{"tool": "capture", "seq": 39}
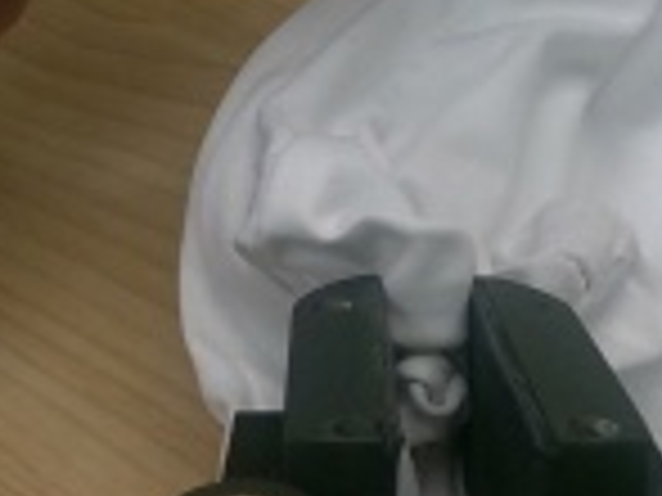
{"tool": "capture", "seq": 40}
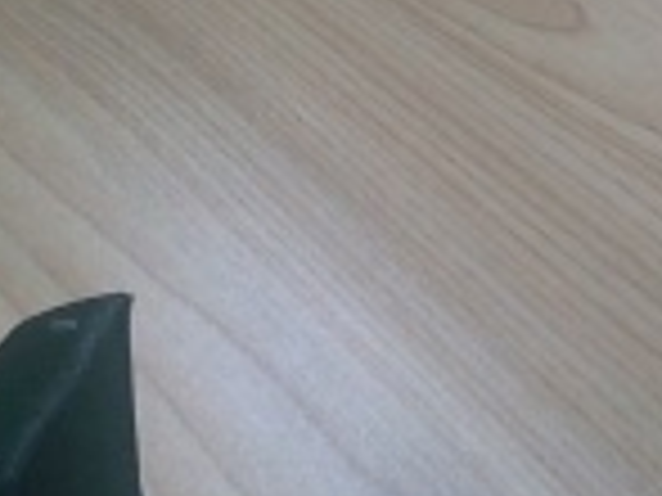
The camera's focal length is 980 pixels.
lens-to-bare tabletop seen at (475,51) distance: 19.1 cm.
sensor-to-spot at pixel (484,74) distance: 18.8 cm.
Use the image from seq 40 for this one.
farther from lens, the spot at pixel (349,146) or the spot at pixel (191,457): The spot at pixel (349,146).
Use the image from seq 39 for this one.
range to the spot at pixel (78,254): 17.1 cm.
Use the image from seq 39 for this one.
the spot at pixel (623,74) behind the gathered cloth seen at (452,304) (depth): 5.0 cm.
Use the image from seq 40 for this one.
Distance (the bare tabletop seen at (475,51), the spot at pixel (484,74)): 0.6 cm.
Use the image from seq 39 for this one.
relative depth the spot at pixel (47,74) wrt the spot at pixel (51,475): 5.8 cm.
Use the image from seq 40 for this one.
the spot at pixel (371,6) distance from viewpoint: 19.8 cm.
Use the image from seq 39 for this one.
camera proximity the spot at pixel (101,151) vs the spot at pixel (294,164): The spot at pixel (294,164).
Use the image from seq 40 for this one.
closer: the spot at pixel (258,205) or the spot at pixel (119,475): The spot at pixel (119,475).
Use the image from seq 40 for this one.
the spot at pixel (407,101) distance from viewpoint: 18.3 cm.
